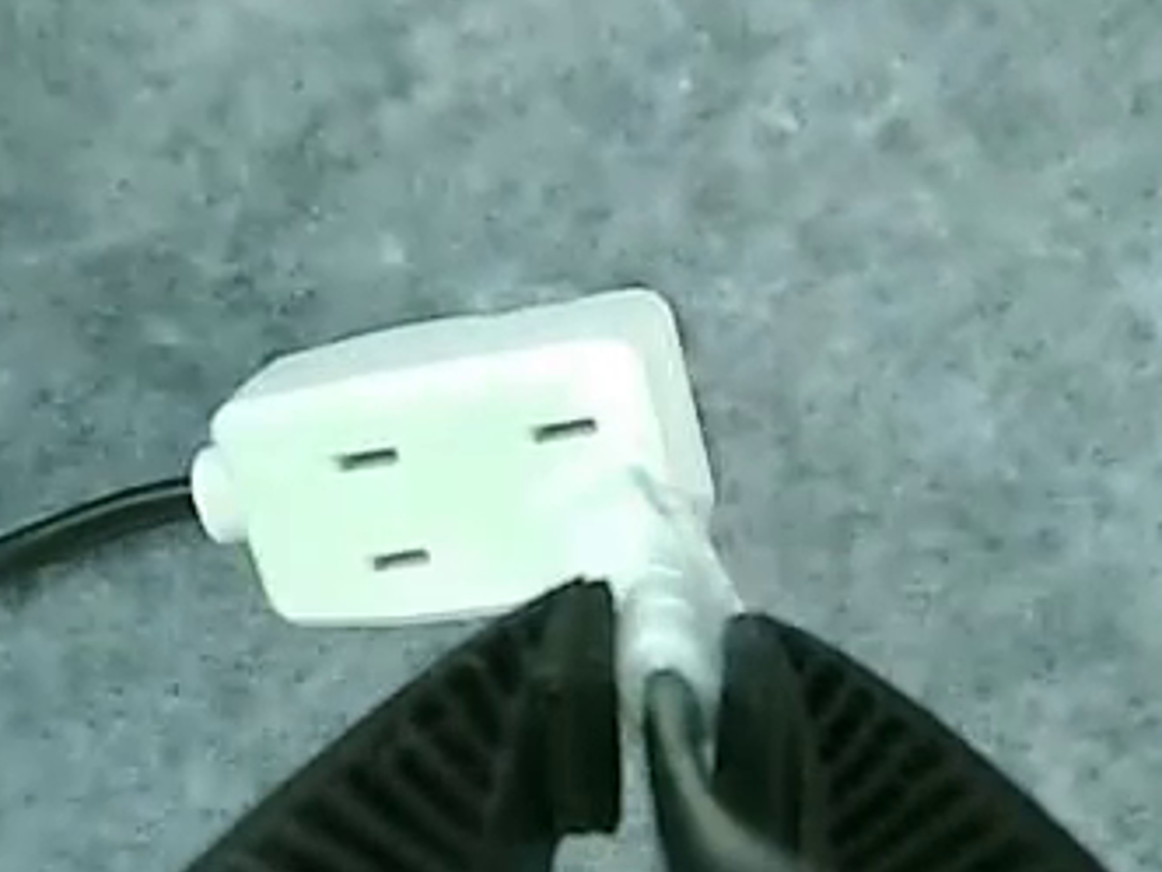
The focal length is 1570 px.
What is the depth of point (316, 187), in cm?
17.0
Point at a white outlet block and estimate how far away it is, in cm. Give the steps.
Pixel: (393, 471)
Opposite edges: (205, 526), (696, 413)
Apparent size = sqrt((696 - 205)^2 + (526 - 413)^2) = 504 px
Physical size: about 5.6 cm
Distance from the camera = focal length * physical size / apparent size = 1570 * 5.6 / 504 = 17.4 cm
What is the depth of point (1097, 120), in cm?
15.8
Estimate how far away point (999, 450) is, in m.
0.173
